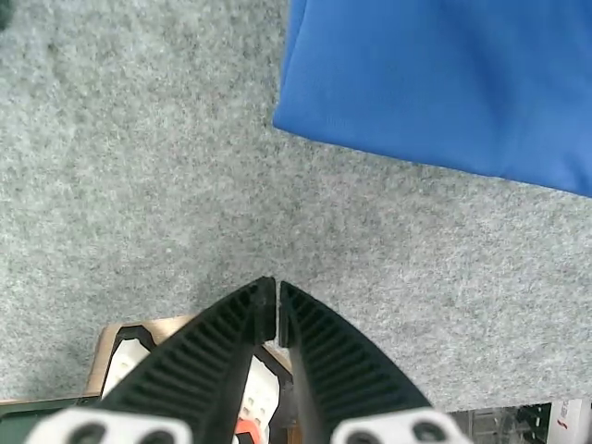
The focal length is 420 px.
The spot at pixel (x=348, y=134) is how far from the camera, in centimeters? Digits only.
19.6
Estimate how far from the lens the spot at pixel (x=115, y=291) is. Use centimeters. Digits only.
23.8
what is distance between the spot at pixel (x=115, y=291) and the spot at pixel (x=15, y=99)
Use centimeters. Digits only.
11.0
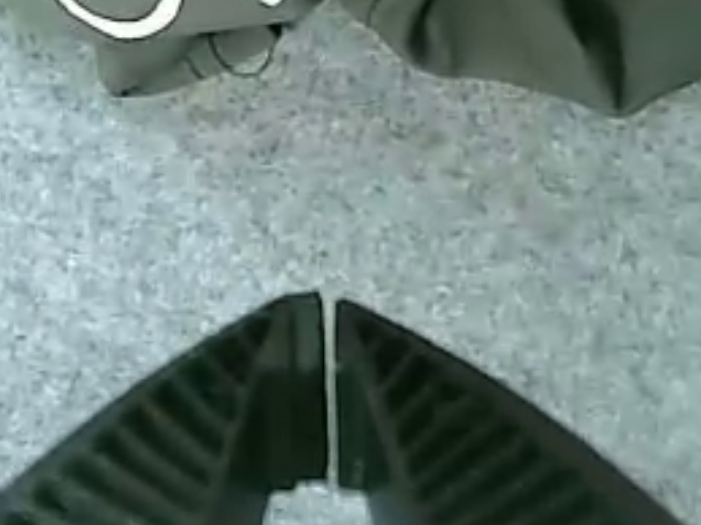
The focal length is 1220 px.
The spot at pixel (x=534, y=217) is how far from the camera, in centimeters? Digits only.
24.9
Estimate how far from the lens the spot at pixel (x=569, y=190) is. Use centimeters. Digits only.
24.6
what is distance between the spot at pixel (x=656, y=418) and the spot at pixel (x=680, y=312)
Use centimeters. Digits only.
2.3
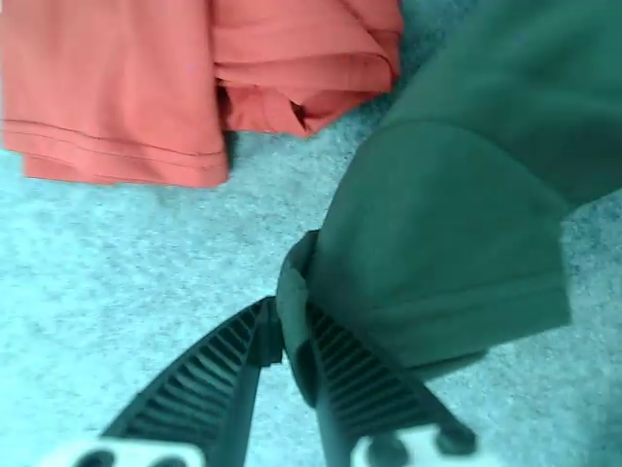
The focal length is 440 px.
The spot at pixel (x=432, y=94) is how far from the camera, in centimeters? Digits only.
16.8
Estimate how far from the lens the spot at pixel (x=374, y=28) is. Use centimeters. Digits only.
17.5
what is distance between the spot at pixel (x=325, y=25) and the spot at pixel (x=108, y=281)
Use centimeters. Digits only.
19.5
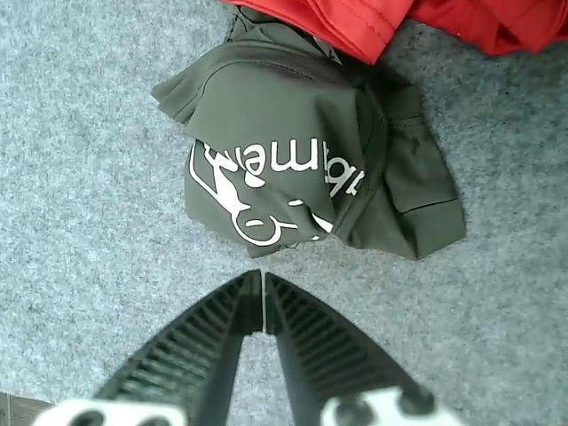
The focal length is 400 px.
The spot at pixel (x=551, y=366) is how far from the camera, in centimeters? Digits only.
23.4
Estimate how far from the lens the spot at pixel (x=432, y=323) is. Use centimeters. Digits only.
25.0
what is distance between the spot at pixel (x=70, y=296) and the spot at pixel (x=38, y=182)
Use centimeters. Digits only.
9.2
